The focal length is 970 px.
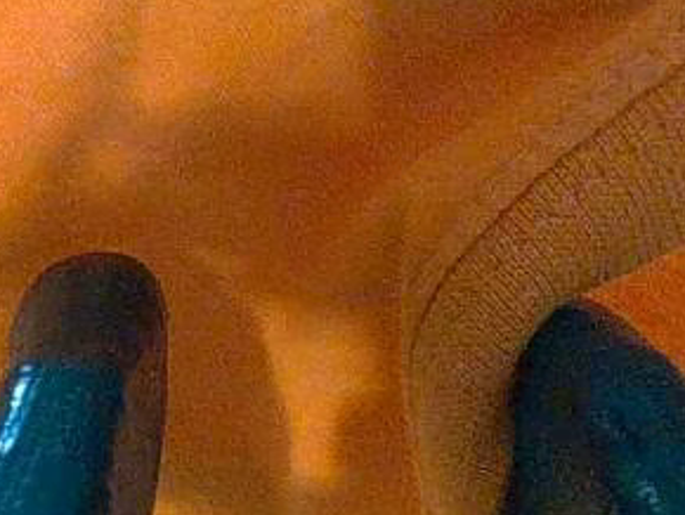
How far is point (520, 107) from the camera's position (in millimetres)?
82

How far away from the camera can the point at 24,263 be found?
98 millimetres

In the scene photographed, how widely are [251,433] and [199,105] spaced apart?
41mm

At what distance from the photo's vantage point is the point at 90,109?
3.67 inches

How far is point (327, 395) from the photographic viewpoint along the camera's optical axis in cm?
11.0

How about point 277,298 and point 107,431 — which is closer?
point 107,431

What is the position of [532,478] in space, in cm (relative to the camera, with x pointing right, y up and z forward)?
(1.5, -1.8, 8.0)

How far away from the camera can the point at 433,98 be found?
0.089 metres

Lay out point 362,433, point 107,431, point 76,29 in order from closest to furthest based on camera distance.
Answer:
1. point 107,431
2. point 76,29
3. point 362,433

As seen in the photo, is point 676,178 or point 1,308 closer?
point 676,178

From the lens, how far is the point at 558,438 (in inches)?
2.96

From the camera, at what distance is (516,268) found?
3.10 inches

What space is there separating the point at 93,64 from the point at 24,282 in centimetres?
2.4

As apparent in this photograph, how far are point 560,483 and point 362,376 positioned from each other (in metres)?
0.036

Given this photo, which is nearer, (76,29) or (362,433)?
(76,29)

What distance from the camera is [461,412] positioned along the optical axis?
0.083m

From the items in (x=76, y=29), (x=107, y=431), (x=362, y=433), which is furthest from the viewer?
(x=362, y=433)

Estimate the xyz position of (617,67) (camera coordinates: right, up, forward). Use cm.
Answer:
(2.0, 1.4, 7.4)

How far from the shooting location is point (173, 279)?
103mm

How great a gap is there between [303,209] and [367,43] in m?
0.019

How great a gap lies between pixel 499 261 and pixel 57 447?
1.48 inches

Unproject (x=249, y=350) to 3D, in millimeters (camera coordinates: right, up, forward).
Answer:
(-11, -11, 108)

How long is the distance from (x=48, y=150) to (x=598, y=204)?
0.176 ft
